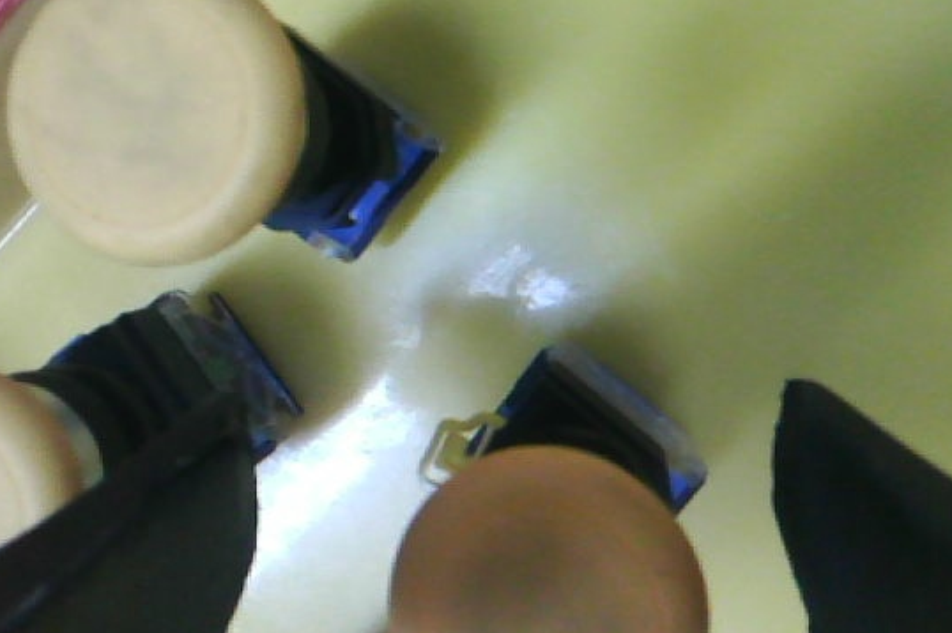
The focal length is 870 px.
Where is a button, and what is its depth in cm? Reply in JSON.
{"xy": [542, 556], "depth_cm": 9.7}
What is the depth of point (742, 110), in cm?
17.1
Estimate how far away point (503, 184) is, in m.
0.177
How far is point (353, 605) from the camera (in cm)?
18.2
